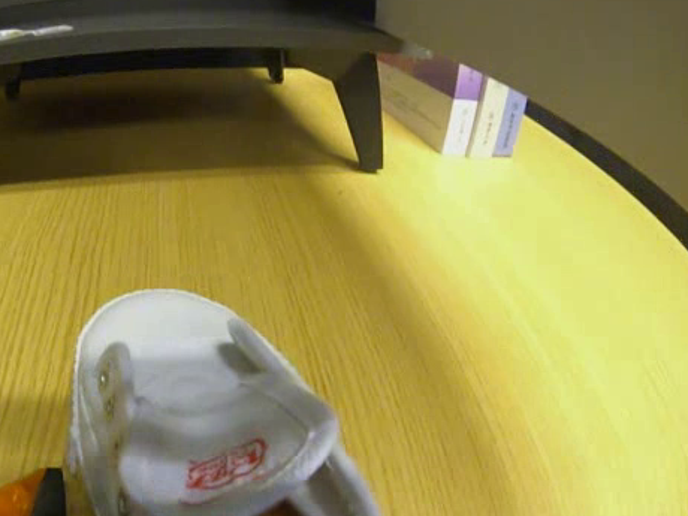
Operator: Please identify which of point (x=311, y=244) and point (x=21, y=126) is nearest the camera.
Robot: Point (x=311, y=244).
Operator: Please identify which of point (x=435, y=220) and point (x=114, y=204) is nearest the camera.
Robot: Point (x=114, y=204).
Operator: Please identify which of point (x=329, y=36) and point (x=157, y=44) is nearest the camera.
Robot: Point (x=157, y=44).
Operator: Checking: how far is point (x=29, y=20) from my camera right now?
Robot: 27.2 centimeters.
